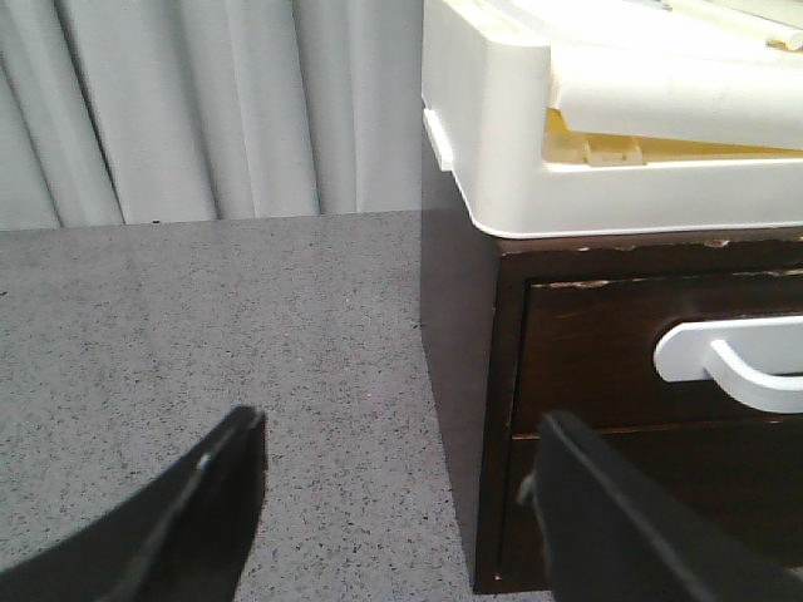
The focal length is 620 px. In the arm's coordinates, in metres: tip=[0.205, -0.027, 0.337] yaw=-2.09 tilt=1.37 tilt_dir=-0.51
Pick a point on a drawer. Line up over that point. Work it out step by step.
Drawer: at (592, 332)
Spot straight below the gripper: below the image
Error right in the image ~ 0.079 m
Error up in the image ~ 0.124 m
Image right, in the arm's axes = (cos(yaw), sin(yaw)) = (cos(-2.09), sin(-2.09)) = (-0.496, -0.868)
Image up, in the arm's axes = (-sin(yaw), cos(yaw)) = (0.868, -0.496)
Move = error right * image right + error up * image up = 0.079 * (-0.496, -0.868) + 0.124 * (0.868, -0.496) = (0.068, -0.130) m
Goal = tip + move = (0.205, -0.027) + (0.068, -0.130) = (0.273, -0.157) m
Distance to move = sqrt(0.068**2 + (-0.130)**2) = 0.147 m
Lined up before the move (within 0.02 m)? 0.147 >= 0.02, so no
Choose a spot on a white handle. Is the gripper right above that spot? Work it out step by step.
White handle: at (698, 350)
Spot straight below the gripper: below the image
Error right in the image ~ 0.124 m
Error up in the image ~ 0.122 m
Image right, in the arm's axes = (cos(yaw), sin(yaw)) = (cos(-2.09), sin(-2.09)) = (-0.496, -0.868)
Image up, in the arm's axes = (-sin(yaw), cos(yaw)) = (0.868, -0.496)
Move = error right * image right + error up * image up = 0.124 * (-0.496, -0.868) + 0.122 * (0.868, -0.496) = (0.044, -0.168) m
Goal = tip + move = (0.205, -0.027) + (0.044, -0.168) = (0.249, -0.195) m
Distance to move = sqrt(0.044**2 + (-0.168)**2) = 0.174 m
Lined up (within 0.02 m)? 0.174 >= 0.02, so no
